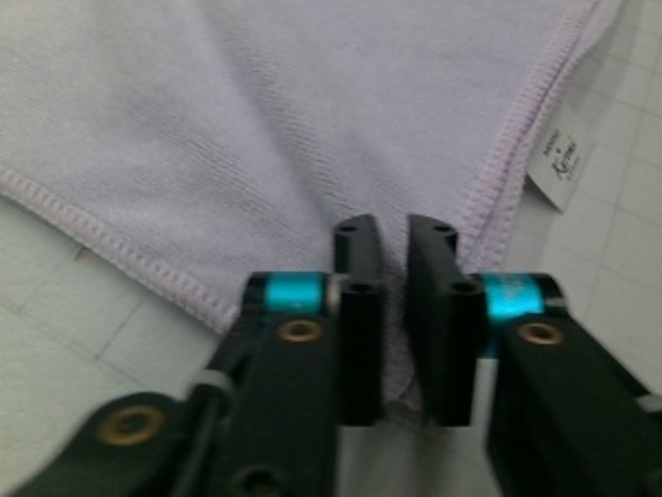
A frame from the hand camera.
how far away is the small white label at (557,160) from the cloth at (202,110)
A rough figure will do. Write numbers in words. four inches
